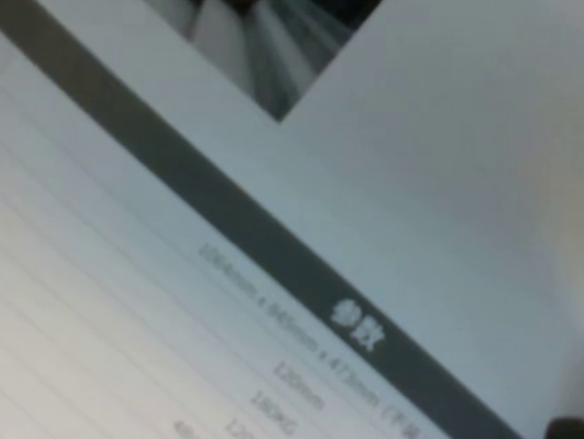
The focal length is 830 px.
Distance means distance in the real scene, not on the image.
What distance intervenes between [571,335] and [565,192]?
0.072ft

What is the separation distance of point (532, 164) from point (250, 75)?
1.80 inches

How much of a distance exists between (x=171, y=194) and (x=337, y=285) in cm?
3.0

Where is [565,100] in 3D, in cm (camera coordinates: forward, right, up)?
(12.7, 4.1, 1.8)

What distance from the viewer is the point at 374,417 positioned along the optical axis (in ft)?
0.424

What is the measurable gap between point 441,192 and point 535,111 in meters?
0.018

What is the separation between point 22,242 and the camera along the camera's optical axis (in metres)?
0.137

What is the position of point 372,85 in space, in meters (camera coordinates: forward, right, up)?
(0.131, 0.013, 0.021)

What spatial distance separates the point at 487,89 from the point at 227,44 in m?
0.041

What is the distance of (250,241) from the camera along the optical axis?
13.2cm

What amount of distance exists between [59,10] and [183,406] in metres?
0.068

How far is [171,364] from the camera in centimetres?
13.3

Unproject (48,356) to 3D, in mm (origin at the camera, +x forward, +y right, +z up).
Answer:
(136, -40, -23)

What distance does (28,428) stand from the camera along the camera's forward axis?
0.137m

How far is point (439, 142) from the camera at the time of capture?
129 millimetres

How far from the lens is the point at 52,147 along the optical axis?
5.36 inches

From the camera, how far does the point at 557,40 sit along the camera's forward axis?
4.99 inches

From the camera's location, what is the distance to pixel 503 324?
12.8 centimetres
